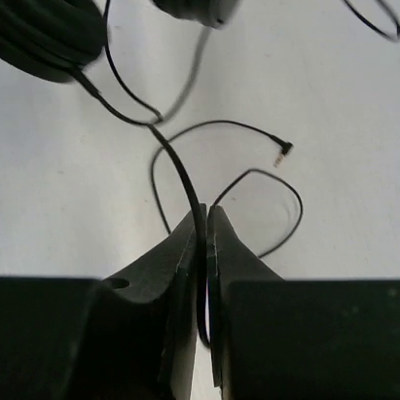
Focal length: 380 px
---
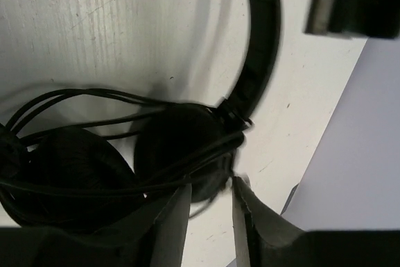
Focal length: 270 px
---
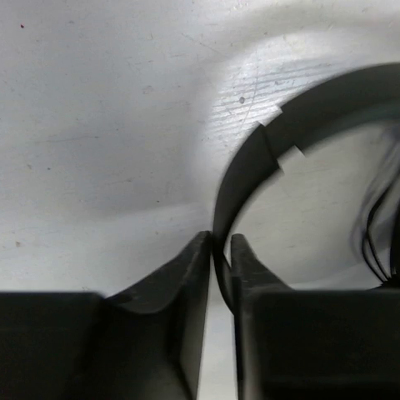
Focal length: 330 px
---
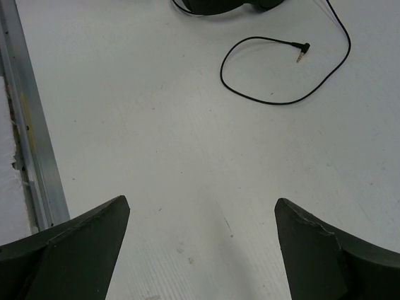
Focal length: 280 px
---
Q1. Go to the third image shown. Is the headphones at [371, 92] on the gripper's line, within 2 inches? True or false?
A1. False

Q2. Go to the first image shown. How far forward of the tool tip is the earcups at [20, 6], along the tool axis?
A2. 2.5 inches

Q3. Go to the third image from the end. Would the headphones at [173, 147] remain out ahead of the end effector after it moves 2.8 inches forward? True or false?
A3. False

